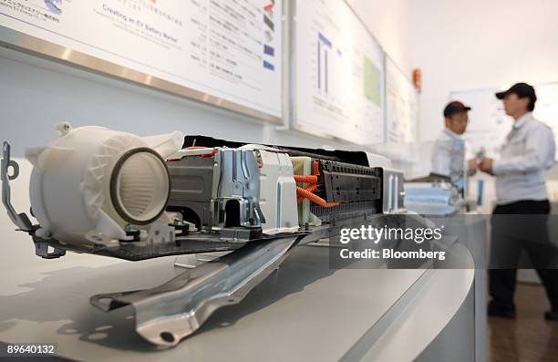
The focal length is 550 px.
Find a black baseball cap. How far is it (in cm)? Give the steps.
Location: (520, 92)
Edges: (496, 93), (534, 92)
Size in the image = sqrt((534 - 496)^2 + (93 - 92)^2) = 38 px
True size: about 29.8 cm
Depth = focal length * true size / size in the image = 550 * 29.8 / 38 = 431.3 cm
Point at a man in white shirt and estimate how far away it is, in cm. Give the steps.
Location: (521, 203)
Edges: (513, 316), (524, 83)
Size in the image = sqrt((524 - 513)^2 + (316 - 83)^2) = 233 px
True size: about 180.4 cm
Depth = focal length * true size / size in the image = 550 * 180.4 / 233 = 425.8 cm
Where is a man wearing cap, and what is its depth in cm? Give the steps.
Location: (453, 146)
Edges: (452, 181), (455, 101)
Size in the image = sqrt((455 - 452)^2 + (181 - 101)^2) = 80 px
True size: about 56.4 cm
Depth = focal length * true size / size in the image = 550 * 56.4 / 80 = 387.8 cm
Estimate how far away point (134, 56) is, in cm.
231.3
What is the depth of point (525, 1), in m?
6.135
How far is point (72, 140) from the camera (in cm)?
164.6
